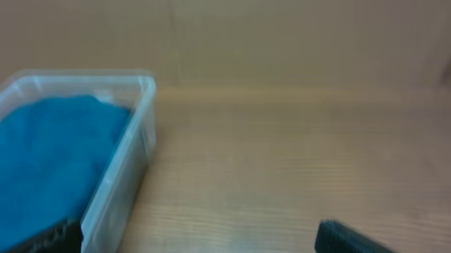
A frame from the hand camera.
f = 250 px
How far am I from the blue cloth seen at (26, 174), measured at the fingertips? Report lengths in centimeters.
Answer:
about 32.2 cm
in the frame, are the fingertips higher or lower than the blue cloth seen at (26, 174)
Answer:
lower
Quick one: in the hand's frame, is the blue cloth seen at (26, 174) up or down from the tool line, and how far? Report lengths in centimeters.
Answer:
down: 10.6 cm
